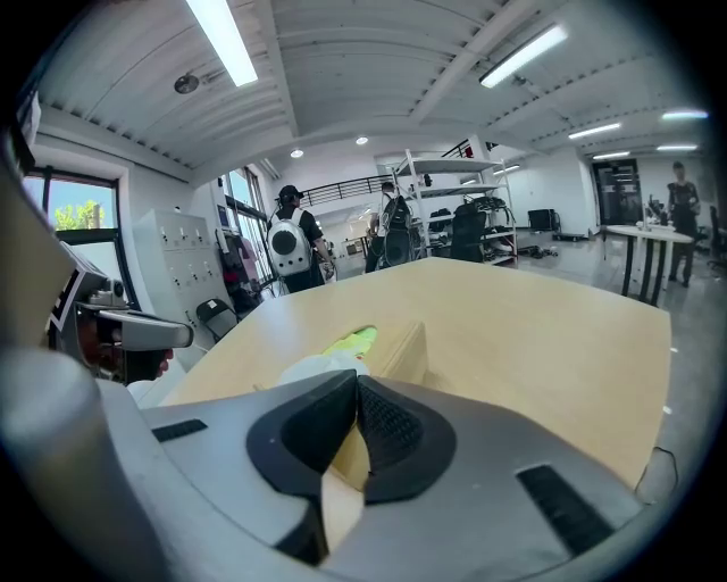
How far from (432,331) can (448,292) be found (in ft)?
0.64

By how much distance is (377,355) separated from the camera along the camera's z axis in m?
0.15

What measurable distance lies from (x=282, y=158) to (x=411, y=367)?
7054mm

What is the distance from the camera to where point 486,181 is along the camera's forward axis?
8.282ft

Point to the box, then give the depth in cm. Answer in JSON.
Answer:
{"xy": [406, 346], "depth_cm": 16.2}

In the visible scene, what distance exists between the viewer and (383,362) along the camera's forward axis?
0.14 m

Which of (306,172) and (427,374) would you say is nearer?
(427,374)

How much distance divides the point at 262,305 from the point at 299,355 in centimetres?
57.7

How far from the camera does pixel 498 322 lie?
0.874 feet

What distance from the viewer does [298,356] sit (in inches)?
13.03

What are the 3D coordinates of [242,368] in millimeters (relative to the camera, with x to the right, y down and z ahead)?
(-256, 165, 310)

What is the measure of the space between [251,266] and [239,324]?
127.67 inches

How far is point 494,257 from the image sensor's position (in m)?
2.50

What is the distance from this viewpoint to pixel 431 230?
2338mm

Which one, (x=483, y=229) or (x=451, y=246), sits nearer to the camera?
(x=483, y=229)

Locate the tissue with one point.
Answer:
[314,367]

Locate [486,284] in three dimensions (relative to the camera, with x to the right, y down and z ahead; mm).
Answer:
(355, -21, 424)

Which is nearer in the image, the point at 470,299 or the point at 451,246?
the point at 470,299

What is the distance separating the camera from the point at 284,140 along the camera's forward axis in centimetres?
184.0
